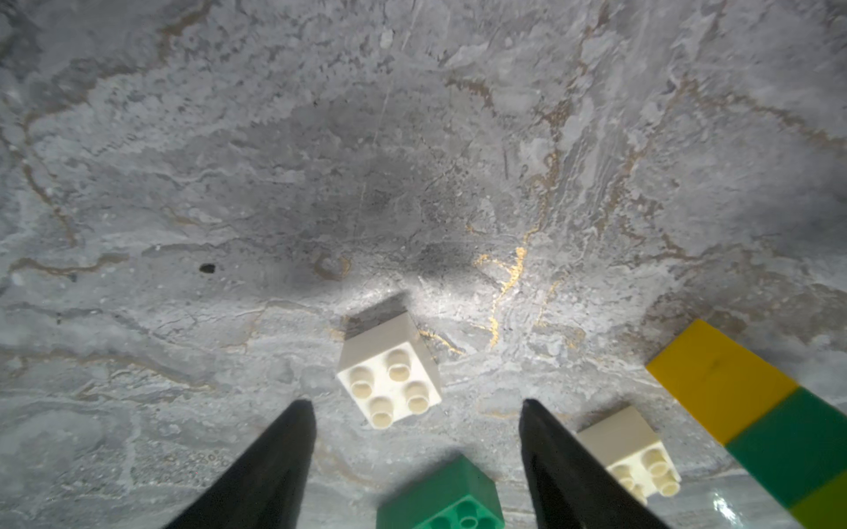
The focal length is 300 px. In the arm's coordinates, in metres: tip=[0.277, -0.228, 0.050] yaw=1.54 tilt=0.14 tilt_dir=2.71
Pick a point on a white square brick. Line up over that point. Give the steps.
White square brick: pixel (389, 379)
Where the gripper would land: (414, 369)
Gap right in the image ≈ -0.010 m
Gap up in the image ≈ -0.001 m
Image right, in the arm's axes = (cos(yaw), sin(yaw)) = (cos(1.54), sin(1.54)) = (0.031, 1.000)
Image up, in the arm's axes = (-sin(yaw), cos(yaw)) = (-1.000, 0.031)
Move = gap right × image right + gap up × image up = -0.010 × (0.031, 1.000) + (-0.001) × (-1.000, 0.031) = (0.001, -0.010) m
New position = tip + move = (0.277, -0.228) + (0.001, -0.010) = (0.278, -0.238) m
Length of the move = √(0.001² + (-0.010)²) = 0.010 m
Lined up already (within 0.02 m)? 0.010 < 0.02, so yes
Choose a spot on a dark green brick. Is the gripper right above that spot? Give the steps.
Dark green brick: pixel (454, 500)
Where the gripper would land: (414, 369)
Gap right in the image ≈ 0.019 m
Gap up in the image ≈ -0.078 m
Image right, in the arm's axes = (cos(yaw), sin(yaw)) = (cos(1.54), sin(1.54)) = (0.031, 1.000)
Image up, in the arm's axes = (-sin(yaw), cos(yaw)) = (-1.000, 0.031)
Move = gap right × image right + gap up × image up = 0.019 × (0.031, 1.000) + (-0.078) × (-1.000, 0.031) = (0.079, 0.017) m
New position = tip + move = (0.277, -0.228) + (0.079, 0.017) = (0.356, -0.211) m
Length of the move = √(0.079² + 0.017²) = 0.081 m
Lined up (within 0.02 m)? 0.081 ≥ 0.02, so no
